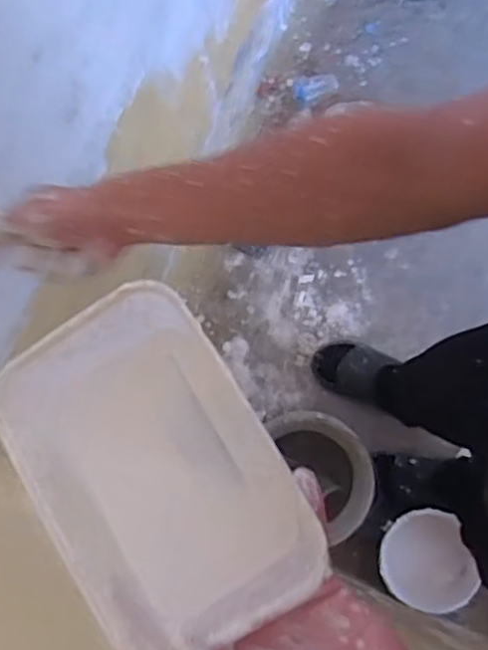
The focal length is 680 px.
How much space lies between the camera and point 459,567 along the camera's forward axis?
1256mm

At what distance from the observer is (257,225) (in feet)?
1.57

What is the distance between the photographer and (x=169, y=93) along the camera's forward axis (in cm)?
117.4

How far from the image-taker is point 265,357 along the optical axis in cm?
142.4

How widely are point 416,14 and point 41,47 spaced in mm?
928

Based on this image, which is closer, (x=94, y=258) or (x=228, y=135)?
(x=94, y=258)

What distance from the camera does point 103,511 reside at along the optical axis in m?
0.35

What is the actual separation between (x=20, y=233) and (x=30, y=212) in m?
0.03

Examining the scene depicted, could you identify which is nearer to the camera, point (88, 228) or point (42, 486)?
point (42, 486)

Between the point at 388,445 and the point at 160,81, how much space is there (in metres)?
0.81

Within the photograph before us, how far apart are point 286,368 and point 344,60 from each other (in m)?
0.70

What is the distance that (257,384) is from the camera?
54.99 inches

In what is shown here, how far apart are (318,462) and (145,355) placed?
0.95 meters

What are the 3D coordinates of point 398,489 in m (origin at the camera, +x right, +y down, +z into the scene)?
(0.299, 0.317, 1.297)

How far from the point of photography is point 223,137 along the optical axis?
1.46m

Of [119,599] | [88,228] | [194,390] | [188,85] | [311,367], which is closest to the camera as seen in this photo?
[119,599]

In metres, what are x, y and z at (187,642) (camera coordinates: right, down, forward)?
(-0.026, 0.145, 0.305)

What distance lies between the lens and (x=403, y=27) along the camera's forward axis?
1518mm

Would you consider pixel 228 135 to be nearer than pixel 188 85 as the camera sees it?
No

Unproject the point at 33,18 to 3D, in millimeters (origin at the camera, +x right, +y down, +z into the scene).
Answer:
(-519, -755, 1680)

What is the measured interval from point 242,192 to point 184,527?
23.0cm

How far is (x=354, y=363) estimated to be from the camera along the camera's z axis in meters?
1.36

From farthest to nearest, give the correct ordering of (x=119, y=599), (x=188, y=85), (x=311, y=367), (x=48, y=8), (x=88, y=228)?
1. (x=48, y=8)
2. (x=311, y=367)
3. (x=188, y=85)
4. (x=88, y=228)
5. (x=119, y=599)
